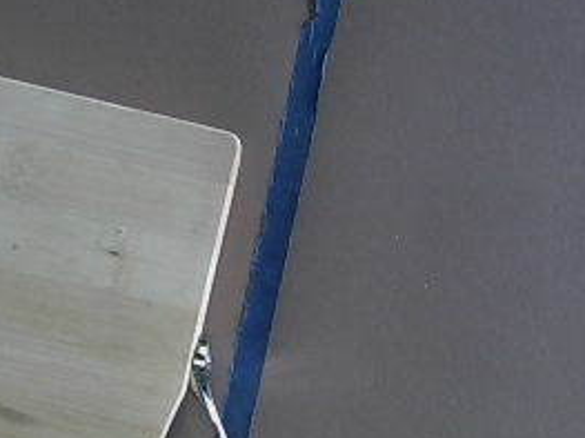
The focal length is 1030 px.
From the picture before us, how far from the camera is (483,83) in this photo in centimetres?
32.7

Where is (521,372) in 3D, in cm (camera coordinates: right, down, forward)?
(7.3, 4.9, 32.6)

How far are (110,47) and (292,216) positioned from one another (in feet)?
0.253

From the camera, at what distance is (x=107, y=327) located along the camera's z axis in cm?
31.4

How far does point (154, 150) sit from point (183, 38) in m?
0.037

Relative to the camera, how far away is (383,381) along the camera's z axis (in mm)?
325

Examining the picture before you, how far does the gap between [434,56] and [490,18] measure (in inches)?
0.82

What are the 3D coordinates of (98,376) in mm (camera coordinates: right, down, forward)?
(-59, 48, 313)

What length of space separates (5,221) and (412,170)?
0.127 metres

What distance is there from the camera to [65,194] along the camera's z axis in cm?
31.5

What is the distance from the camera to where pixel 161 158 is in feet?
1.036

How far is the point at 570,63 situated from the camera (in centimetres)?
32.7

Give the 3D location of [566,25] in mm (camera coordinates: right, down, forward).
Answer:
(86, -60, 327)

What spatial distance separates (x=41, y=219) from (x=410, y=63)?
4.88 inches

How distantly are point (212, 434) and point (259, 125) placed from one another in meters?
0.099

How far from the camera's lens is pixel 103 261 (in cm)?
31.4

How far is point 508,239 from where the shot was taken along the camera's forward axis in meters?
0.326

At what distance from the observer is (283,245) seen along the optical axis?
325mm
